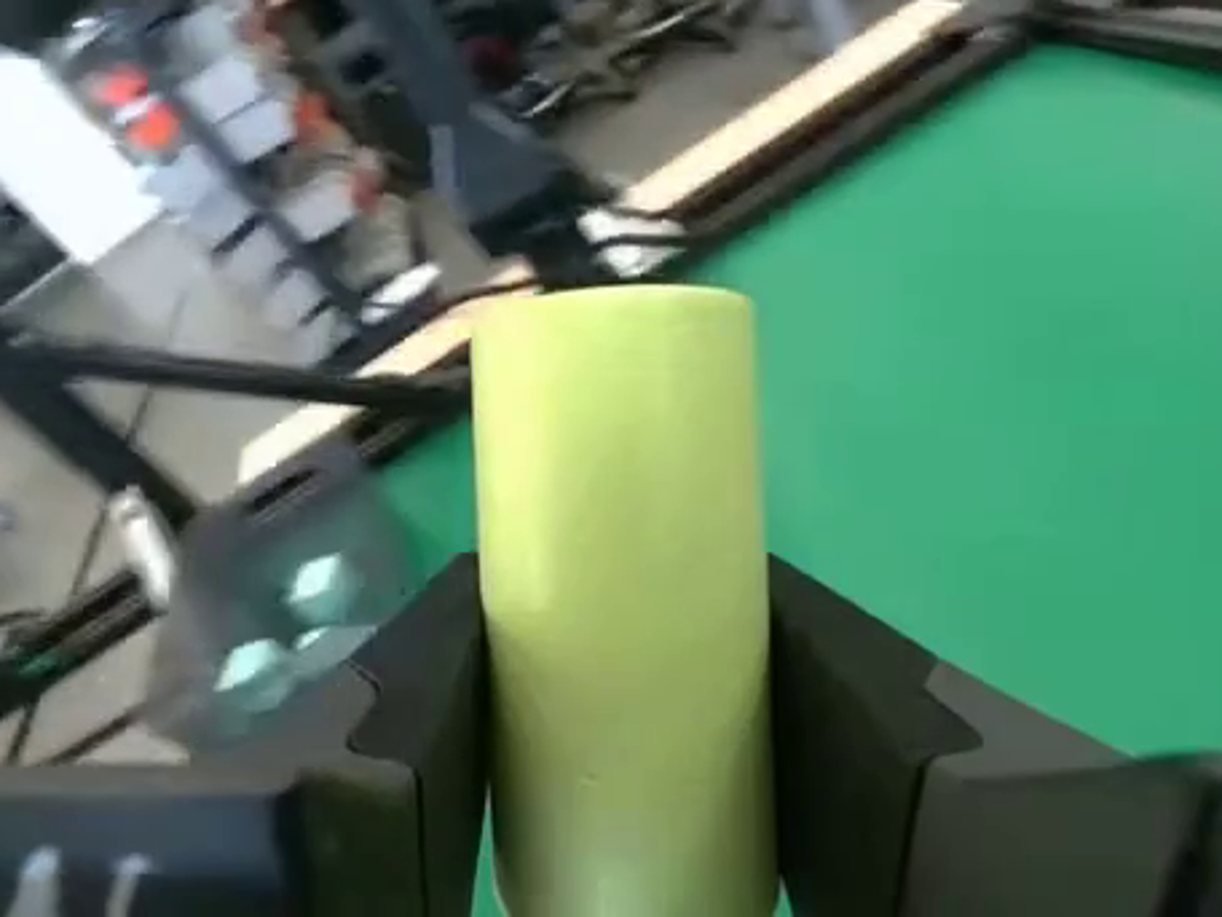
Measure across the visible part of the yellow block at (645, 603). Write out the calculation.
Physical size ≈ 2.6 cm
Opposite edges: (485, 611), (764, 598)
Size in pixels = sqrt((764 - 485)^2 + (611 - 598)^2) = 279 px
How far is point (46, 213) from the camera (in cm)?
440.8
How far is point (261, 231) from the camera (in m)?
2.549
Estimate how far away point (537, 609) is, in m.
0.075
